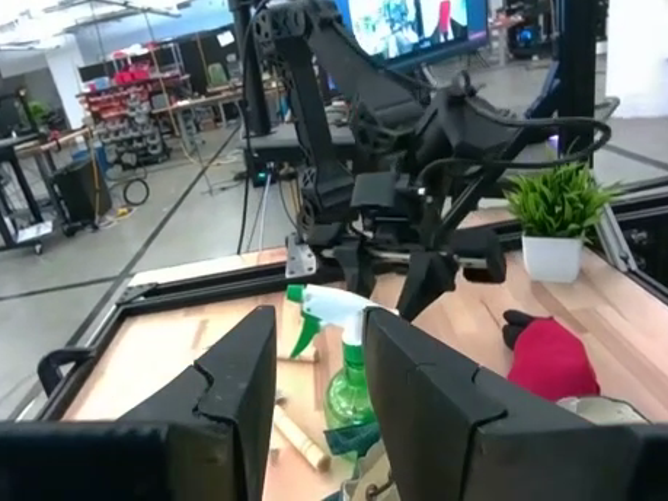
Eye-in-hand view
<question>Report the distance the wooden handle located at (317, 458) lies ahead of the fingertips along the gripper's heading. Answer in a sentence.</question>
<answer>In the pointing direction, the distance still to close between the jaws and the wooden handle located at (317, 458) is 9.4 inches.</answer>
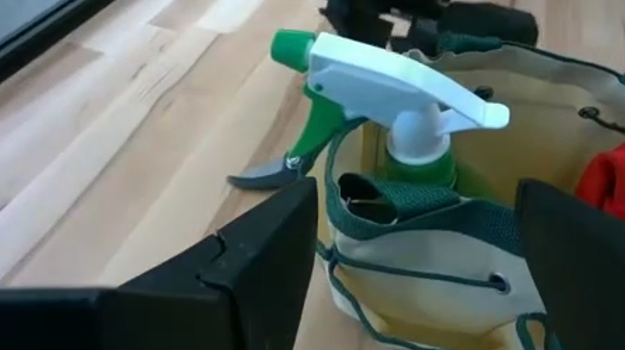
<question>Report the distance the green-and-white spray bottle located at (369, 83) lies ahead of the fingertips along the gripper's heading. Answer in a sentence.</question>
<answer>In the pointing direction, the distance still to close between the jaws and the green-and-white spray bottle located at (369, 83) is 2.8 inches.</answer>
